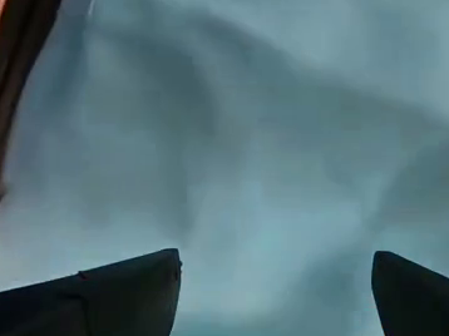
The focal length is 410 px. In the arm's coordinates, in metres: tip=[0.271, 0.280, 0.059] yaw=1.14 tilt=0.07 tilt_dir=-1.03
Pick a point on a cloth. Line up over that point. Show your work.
Cloth: at (266, 196)
Where the gripper would land: (275, 182)
Offset right in the image ~ -0.003 m
Offset up in the image ~ -0.007 m
Image right, in the arm's axes = (cos(yaw), sin(yaw)) = (cos(1.14), sin(1.14)) = (0.418, 0.909)
Image up, in the arm's axes = (-sin(yaw), cos(yaw)) = (-0.909, 0.418)
Move = offset right * image right + offset up * image up = -0.003 * (0.418, 0.909) + (-0.007) * (-0.909, 0.418) = (0.005, -0.006) m
Goal = tip + move = (0.271, 0.280) + (0.005, -0.006) = (0.276, 0.274) m
Length of the move = sqrt(0.005**2 + (-0.006)**2) = 0.008 m
Lined up to begin with (within 0.02 m)? 0.008 < 0.02, so yes
